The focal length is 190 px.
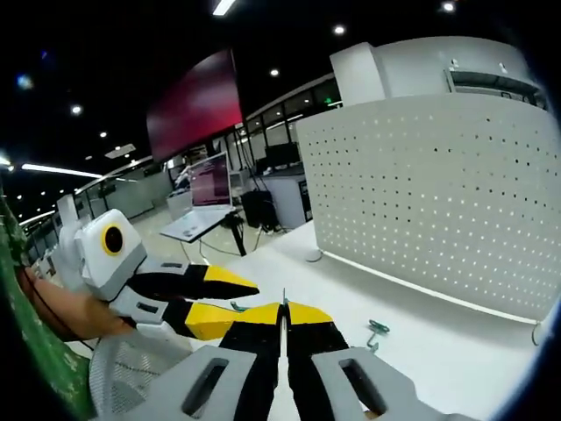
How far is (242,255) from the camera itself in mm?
964

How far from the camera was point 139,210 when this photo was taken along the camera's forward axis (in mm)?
4859

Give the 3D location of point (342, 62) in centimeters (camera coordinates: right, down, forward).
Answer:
(86.9, -229.5, 193.3)

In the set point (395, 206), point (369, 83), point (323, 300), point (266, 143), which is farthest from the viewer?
point (266, 143)

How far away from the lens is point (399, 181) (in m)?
0.275

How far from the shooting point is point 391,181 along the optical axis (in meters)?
0.289

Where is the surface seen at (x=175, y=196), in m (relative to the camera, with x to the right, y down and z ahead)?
(-2.369, -0.461, 3.555)

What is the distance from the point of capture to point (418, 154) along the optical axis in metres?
0.227

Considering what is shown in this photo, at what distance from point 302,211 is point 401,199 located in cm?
215.1

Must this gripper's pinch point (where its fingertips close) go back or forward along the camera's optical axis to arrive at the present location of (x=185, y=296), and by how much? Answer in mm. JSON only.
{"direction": "forward", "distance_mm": 19}

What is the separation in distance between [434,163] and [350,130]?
0.172m

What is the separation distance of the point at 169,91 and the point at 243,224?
282.8 centimetres

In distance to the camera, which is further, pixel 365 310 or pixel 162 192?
pixel 162 192

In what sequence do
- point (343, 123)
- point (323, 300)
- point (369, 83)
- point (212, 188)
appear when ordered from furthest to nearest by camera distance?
point (369, 83) > point (212, 188) > point (323, 300) > point (343, 123)

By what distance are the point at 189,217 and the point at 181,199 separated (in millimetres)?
3283

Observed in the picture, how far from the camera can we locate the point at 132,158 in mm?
4406

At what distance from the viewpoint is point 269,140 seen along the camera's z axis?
4.976m

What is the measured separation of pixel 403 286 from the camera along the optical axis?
0.322 meters

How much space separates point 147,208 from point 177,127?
6031mm

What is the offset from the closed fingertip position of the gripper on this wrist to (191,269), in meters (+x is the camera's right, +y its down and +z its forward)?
(-0.096, -0.007, 0.022)

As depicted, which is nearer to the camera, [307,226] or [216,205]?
[307,226]

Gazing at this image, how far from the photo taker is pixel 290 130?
4.270m

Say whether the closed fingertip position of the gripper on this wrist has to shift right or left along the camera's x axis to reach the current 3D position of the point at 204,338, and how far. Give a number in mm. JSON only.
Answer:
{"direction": "left", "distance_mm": 69}

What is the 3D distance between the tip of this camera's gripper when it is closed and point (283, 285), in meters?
0.326

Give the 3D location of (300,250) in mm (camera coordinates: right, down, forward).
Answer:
(52, 105, 576)

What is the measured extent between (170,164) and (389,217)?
600.4 centimetres
